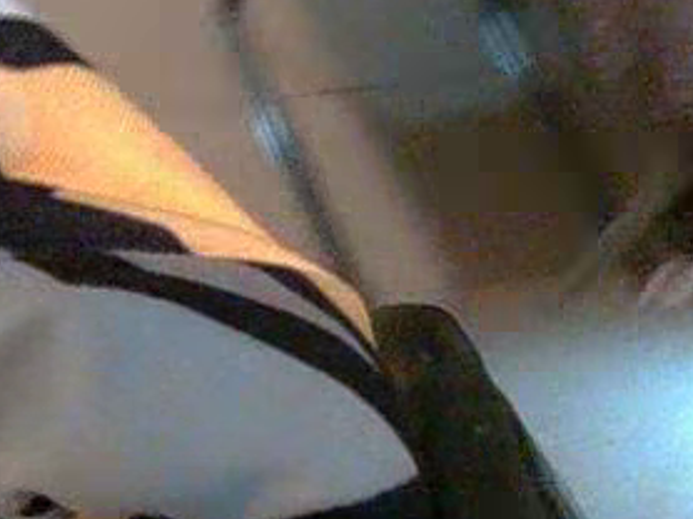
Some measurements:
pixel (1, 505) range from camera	6.3 cm
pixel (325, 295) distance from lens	7.1 cm
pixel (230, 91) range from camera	85.5 cm
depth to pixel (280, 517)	6.1 cm
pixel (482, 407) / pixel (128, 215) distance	2.9 cm
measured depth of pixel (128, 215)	7.1 cm
